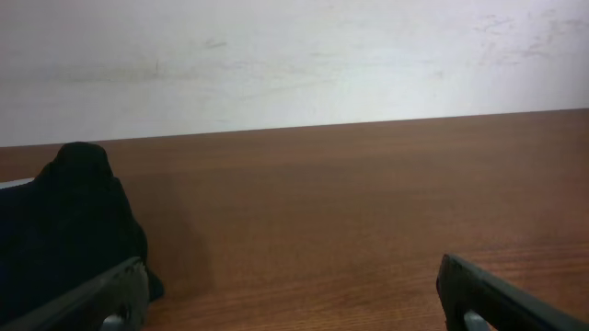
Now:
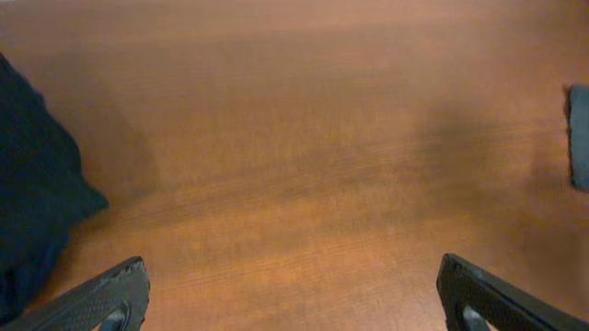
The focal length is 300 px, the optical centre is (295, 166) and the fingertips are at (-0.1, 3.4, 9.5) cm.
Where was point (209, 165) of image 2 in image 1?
[263, 269]
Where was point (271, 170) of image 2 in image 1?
[327, 277]
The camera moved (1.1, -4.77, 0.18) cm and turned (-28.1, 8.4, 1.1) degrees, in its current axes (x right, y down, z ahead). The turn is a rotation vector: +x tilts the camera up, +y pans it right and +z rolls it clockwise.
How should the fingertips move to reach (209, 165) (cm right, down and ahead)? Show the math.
Match in image 1: (263, 269)
Lens distortion: small
With the camera's turn undone = (263, 269) rotated by (28.1, -8.4, -1.1) degrees = (220, 119)
Shift in y = 119 - 165 = -46 px
Pixels from centre = 119 - 166 = -47 px
Depth = (focal length · move down - pixels from centre · move ahead) / shift = (300 · (-4.77) - (-47) · 0.18) / (-46) = (-1431 - (-8.46)) / (-46) = -1422.54 / (-46) = 30.9 cm
Right of the camera = (x - centre x) · depth / focal length = (209 - 295) · 30.9 / 300 = -8.9 cm
Down from the camera = (y - centre y) · depth / focal length = (165 - 166) · 30.9 / 300 = -0.1 cm
Offset = (right, down, depth) - fingertips = (-8.9, -0.1, 30.9) - (-0.1, 3.4, 9.5) = (-8.8, -3.5, 21.4) cm
Would the fingertips close on that exact spot? no
